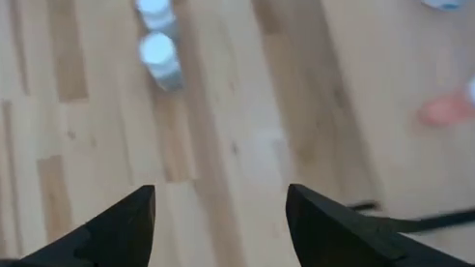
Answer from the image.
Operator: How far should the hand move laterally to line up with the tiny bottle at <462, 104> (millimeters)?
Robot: 194 millimeters right, roughly.
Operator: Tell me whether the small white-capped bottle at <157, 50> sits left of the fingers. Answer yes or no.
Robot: yes
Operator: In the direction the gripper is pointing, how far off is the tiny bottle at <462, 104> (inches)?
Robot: 5.3 inches in the pointing direction.
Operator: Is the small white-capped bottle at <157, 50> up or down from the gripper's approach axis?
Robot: You'd move up.
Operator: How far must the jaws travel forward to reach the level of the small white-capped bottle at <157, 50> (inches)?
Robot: 11.7 inches more.
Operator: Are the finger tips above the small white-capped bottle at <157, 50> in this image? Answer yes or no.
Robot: No.
